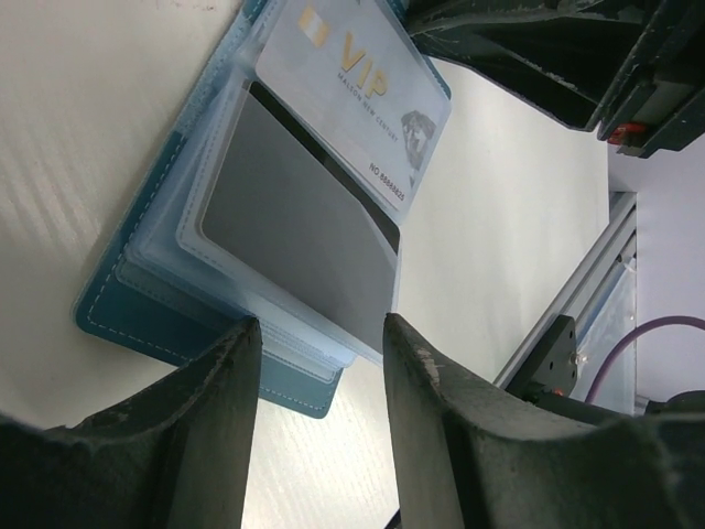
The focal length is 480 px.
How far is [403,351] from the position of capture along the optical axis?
0.367ft

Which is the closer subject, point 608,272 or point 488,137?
point 488,137

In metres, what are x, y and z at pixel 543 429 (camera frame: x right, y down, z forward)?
(0.025, 0.022, 0.064)

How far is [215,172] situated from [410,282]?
0.12 metres

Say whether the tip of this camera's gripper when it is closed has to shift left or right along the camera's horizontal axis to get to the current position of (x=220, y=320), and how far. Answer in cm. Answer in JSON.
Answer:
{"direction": "left", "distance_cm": 2.9}

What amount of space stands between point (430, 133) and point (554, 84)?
0.164 ft

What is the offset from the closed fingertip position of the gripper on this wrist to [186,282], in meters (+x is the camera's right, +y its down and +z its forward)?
(-0.035, -0.014, -0.022)

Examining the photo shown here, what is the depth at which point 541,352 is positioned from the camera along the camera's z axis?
1.134 feet

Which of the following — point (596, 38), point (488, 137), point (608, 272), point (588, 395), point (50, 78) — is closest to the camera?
point (50, 78)

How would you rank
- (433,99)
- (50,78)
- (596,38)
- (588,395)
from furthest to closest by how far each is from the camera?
1. (588,395)
2. (433,99)
3. (596,38)
4. (50,78)

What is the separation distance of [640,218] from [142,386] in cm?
54.4

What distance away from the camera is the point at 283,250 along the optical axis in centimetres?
14.1

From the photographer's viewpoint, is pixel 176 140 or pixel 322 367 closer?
pixel 176 140

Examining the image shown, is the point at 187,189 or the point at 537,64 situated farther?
the point at 537,64

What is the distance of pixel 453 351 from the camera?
0.27 m

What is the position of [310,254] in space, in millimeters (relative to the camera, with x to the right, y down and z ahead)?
(-14, -3, 151)

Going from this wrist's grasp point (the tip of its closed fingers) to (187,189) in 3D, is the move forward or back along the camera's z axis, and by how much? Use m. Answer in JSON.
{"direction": "back", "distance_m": 0.028}

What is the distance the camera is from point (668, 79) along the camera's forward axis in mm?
127

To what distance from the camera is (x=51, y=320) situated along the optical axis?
0.11 metres

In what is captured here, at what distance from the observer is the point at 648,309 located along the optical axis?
0.57 m

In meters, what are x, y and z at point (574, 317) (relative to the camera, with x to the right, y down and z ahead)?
(0.184, 0.045, 0.405)

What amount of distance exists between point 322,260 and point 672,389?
0.61 metres

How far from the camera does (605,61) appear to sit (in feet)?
0.51

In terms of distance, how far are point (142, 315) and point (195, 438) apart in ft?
0.21

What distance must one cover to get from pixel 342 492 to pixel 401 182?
13.6cm

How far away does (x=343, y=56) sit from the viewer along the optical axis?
16.1 cm

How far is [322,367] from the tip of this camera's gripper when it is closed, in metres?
0.03
